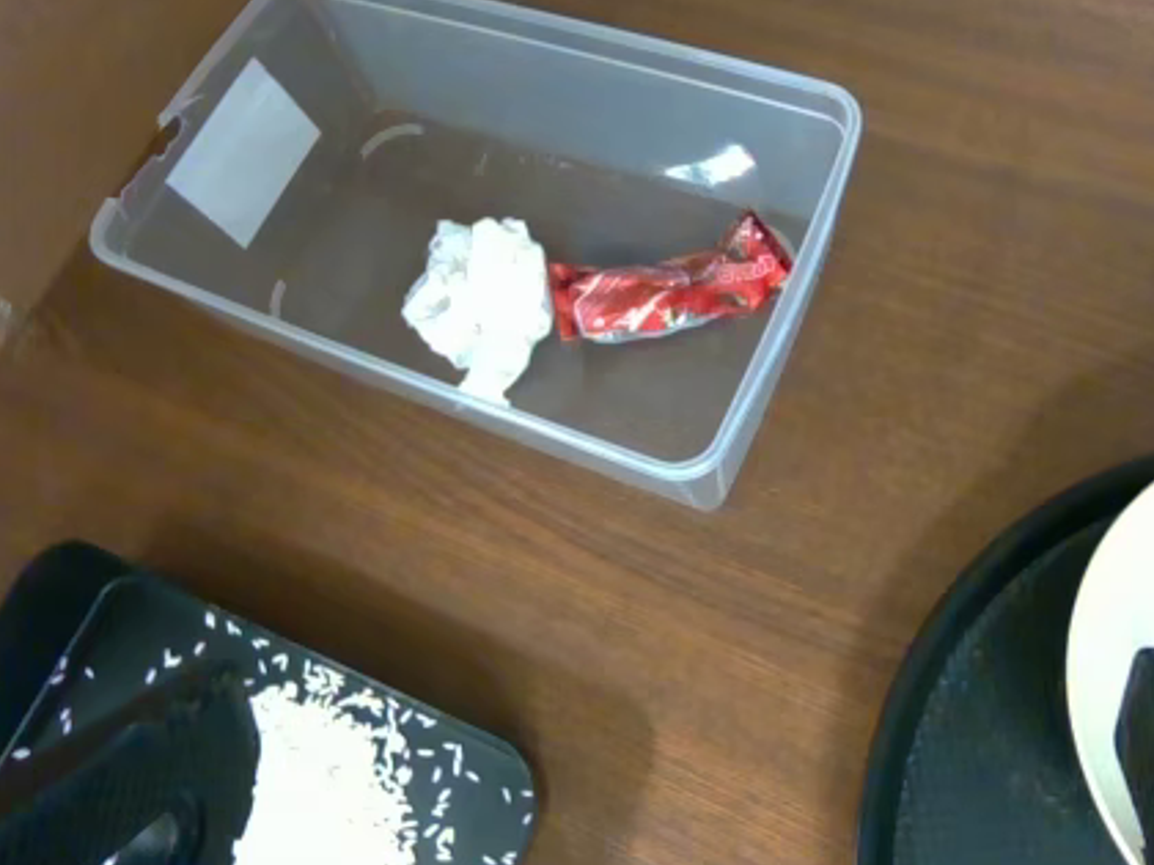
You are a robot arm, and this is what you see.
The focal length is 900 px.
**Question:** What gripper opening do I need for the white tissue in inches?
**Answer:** 2.8

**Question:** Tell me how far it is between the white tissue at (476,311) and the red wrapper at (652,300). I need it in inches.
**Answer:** 3.5

